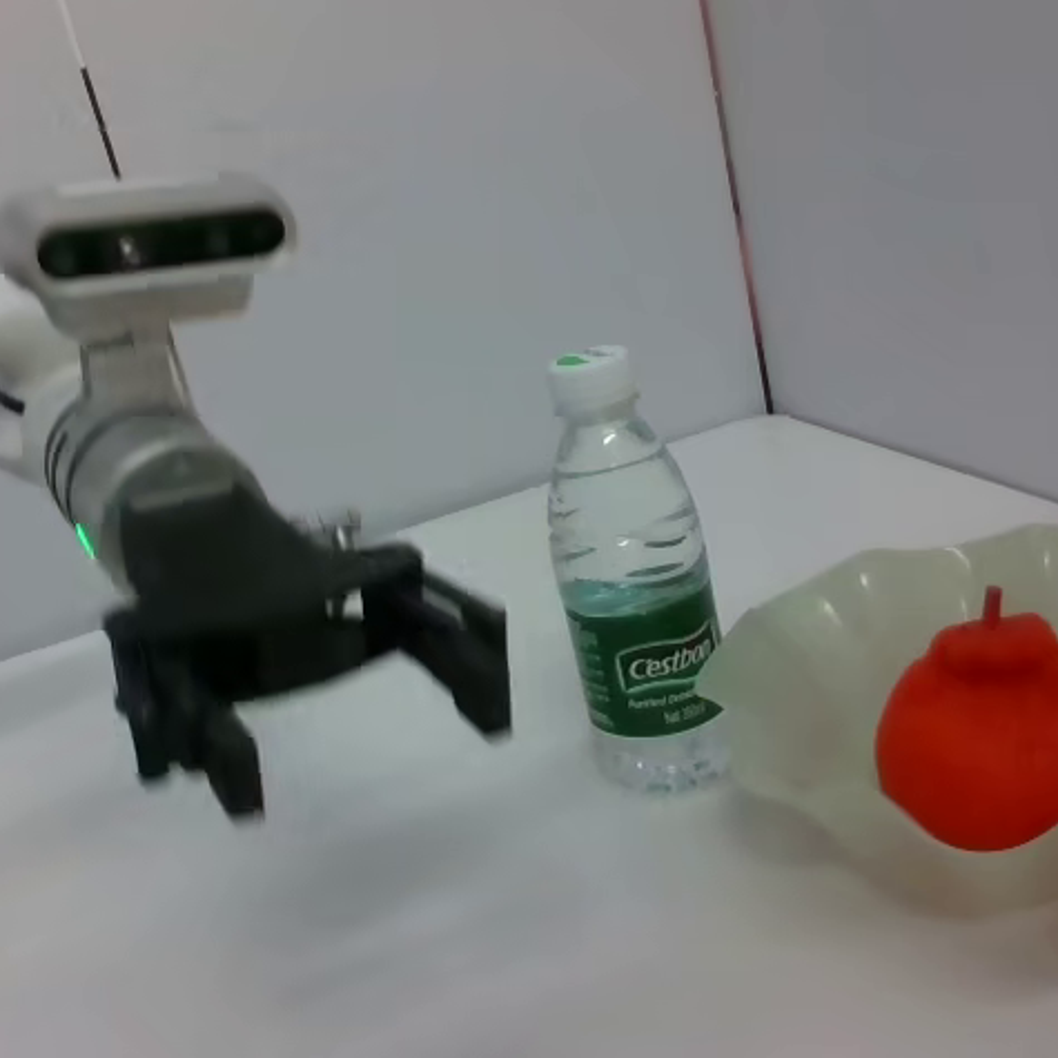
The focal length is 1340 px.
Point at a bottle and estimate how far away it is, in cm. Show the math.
Location: (635, 580)
Endpoints: (583, 351), (680, 788)
Span in the image = sqrt((680 - 583)^2 + (788 - 351)^2) = 448 px
Real span: about 18.5 cm
Depth = focal length * real span / span in the image = 1340 * 18.5 / 448 = 55.3 cm
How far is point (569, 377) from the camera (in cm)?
50.6
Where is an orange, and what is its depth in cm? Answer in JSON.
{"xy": [1001, 738], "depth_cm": 44.3}
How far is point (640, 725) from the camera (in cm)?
53.7
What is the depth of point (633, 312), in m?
0.971
